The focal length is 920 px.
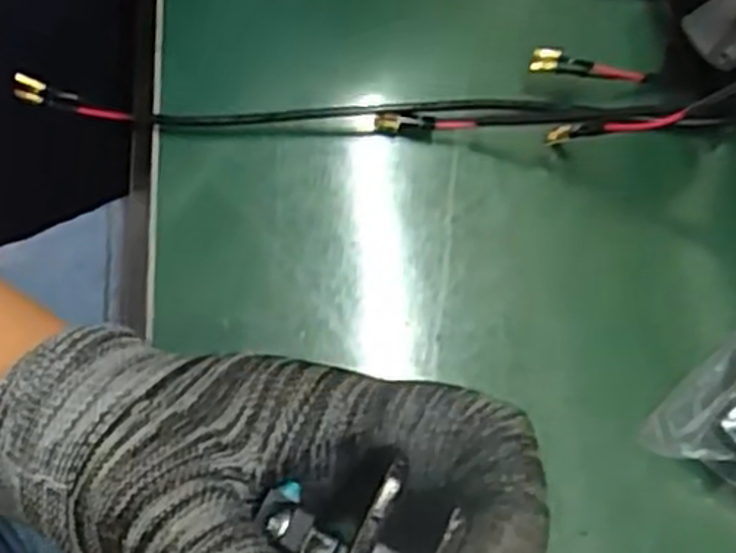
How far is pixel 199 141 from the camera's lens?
33.3 cm

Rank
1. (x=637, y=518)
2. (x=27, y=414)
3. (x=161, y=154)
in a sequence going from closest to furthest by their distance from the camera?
(x=27, y=414) → (x=637, y=518) → (x=161, y=154)

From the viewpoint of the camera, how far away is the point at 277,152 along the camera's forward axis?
1.099 ft

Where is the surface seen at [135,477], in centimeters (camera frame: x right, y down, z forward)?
(-5.1, 4.4, 19.4)

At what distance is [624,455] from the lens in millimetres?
302

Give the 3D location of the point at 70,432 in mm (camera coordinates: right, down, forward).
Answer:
(-70, 37, 211)

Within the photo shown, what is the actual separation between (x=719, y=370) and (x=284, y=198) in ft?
0.514

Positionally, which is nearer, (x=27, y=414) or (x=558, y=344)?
(x=27, y=414)

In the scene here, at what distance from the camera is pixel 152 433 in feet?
0.660

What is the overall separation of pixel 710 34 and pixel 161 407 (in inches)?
9.93

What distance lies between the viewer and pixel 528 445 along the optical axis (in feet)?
0.671

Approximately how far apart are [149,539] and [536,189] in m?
0.212

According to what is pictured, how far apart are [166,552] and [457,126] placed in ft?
0.690

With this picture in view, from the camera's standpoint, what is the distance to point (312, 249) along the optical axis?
321mm

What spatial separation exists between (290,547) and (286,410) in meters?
0.033

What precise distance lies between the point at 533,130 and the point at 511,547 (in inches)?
7.52

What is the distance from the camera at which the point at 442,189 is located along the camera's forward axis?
0.332 metres

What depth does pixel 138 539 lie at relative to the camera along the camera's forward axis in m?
0.186

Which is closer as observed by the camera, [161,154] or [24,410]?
[24,410]

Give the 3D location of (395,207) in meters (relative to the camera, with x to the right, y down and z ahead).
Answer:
(0.009, -0.024, 0.327)

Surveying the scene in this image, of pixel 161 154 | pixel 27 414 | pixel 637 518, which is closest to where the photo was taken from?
pixel 27 414

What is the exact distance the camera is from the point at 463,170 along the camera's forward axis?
34.0 centimetres
